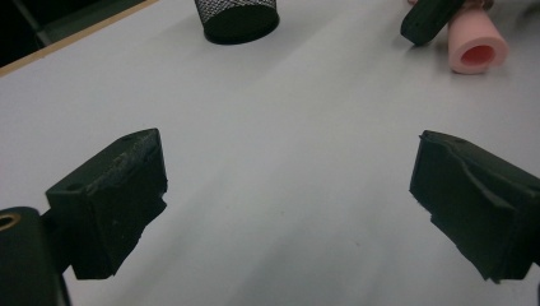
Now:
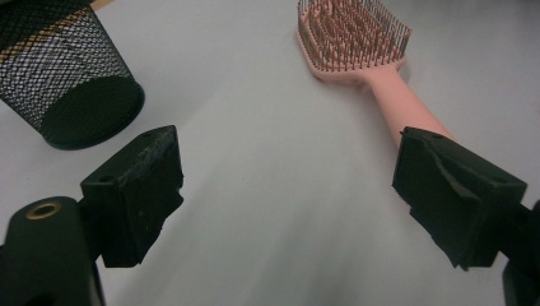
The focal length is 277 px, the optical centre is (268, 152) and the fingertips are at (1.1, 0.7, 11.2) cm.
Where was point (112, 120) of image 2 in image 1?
[253, 30]
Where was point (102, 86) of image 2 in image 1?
[251, 10]
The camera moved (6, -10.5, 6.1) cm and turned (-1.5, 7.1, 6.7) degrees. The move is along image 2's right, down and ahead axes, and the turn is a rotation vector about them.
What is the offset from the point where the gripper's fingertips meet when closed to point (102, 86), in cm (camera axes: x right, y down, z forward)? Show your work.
Same point in image 1: (251, 10)
Lens distortion: small
Without the rotation = (251, 10) rotated by (1.5, -7.1, -6.7) degrees = (198, 3)
Disparity in x = 198 - 102 = 96 px
Pixels from centre = 198 - 268 = -70 px
Depth = (focal length · move right - pixels from centre · move ahead) / disparity = (277 · 6 - (-70) · 6.1) / 96 = (1662 - (-427)) / 96 = 2089 / 96 = 21.8 cm
Right of the camera ≈ -13.2 cm
Down from the camera ≈ -5.3 cm
From the fingertips = (right, down, depth) - fingertips = (-13.2, -5.3, 21.8) - (1.1, 0.7, 11.2) = (-14.3, -6.0, 10.6) cm
If I closed now, would that point be between the fingertips? no
